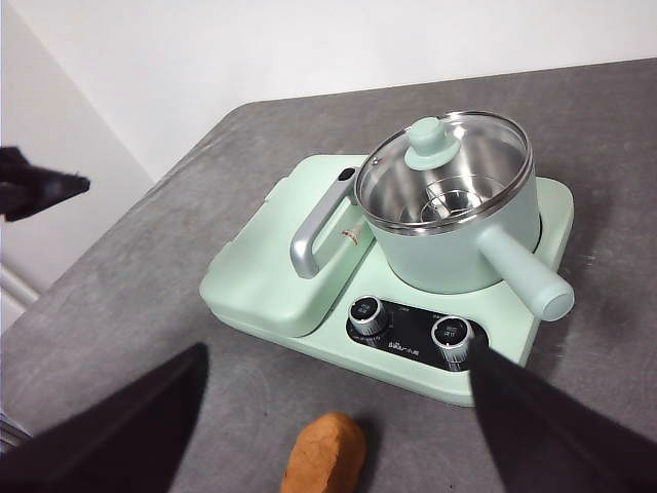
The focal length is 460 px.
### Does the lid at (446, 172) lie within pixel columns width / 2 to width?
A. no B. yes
B

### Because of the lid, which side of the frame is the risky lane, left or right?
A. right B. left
A

